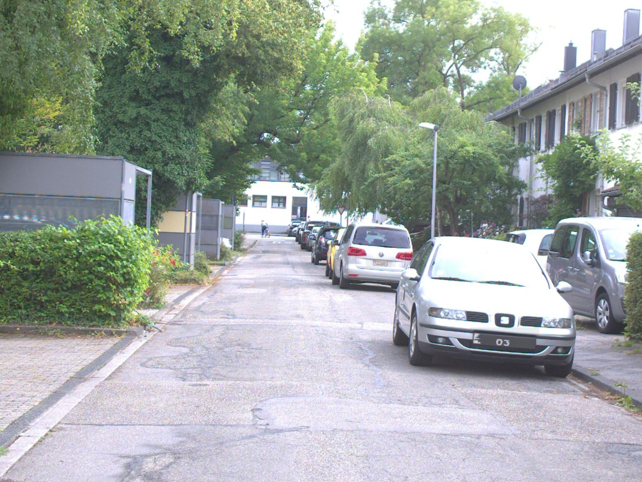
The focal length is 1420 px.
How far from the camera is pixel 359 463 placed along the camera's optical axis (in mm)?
9100

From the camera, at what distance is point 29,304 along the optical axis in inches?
720

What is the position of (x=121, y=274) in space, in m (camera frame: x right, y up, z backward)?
(-2.56, -0.43, -18.23)

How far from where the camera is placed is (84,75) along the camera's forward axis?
1766 centimetres

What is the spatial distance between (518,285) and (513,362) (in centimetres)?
122

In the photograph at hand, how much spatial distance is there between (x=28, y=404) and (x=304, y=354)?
5.14 meters

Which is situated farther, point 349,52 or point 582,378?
point 349,52

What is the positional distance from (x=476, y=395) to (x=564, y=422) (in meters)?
1.68

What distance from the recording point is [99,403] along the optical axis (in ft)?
38.5

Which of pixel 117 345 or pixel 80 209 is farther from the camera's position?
pixel 80 209

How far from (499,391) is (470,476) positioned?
16.1 ft

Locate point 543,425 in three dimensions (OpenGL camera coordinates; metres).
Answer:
(1.77, -1.46, -11.34)

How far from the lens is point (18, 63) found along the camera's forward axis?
17.5m

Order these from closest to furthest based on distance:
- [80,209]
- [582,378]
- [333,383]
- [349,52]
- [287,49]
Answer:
[333,383] < [582,378] < [80,209] < [287,49] < [349,52]

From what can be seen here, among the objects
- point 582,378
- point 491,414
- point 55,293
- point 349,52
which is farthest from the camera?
point 349,52

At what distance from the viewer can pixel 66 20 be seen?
17527mm

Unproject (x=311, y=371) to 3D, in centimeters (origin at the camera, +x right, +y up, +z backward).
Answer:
(-9, -130, -1432)

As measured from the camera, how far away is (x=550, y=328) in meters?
14.7

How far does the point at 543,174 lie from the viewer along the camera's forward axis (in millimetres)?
49447

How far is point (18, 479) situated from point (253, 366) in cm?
634

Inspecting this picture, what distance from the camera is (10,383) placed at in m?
13.0

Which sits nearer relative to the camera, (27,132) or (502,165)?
(27,132)

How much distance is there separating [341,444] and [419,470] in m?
1.00
